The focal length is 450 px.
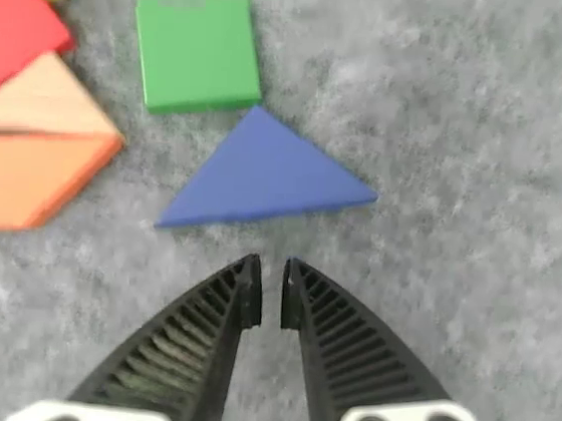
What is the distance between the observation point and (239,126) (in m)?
0.14

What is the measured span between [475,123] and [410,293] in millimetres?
61

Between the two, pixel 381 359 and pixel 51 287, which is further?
pixel 51 287

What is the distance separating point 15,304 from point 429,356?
124 millimetres

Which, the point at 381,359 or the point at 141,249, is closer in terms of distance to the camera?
the point at 381,359

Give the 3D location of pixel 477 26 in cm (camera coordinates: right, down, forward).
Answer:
(6.8, -6.4, 15.3)

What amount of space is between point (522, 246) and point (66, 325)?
0.470ft

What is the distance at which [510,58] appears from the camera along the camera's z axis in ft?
0.50

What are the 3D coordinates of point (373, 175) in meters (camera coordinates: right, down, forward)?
(0.030, -0.011, 0.146)

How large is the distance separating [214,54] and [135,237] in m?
0.06

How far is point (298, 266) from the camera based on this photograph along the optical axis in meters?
0.12

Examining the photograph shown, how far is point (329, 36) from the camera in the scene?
149 mm

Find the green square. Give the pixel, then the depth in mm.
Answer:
(198,49), 145 mm

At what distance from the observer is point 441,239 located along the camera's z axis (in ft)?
0.48

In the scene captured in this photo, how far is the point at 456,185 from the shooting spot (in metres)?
0.15

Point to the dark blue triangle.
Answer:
[266, 174]

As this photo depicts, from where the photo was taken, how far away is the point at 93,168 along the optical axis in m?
0.14

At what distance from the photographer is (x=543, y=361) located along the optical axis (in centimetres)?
14.4
